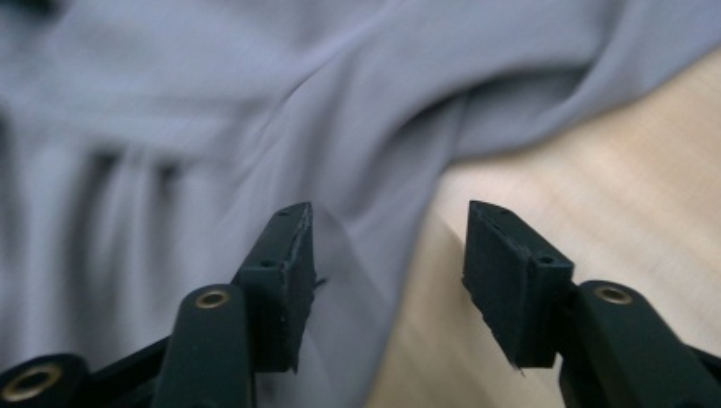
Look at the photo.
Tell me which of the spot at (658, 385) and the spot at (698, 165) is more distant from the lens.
The spot at (698, 165).
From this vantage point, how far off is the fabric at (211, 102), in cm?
Around 12.4 centimeters.
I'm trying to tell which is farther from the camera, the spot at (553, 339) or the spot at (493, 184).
The spot at (493, 184).
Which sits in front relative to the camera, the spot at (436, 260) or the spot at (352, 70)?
The spot at (436, 260).
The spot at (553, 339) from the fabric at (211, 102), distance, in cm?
Around 11.9 centimeters.
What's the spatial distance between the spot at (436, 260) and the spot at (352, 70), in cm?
Around 6.8 centimeters.
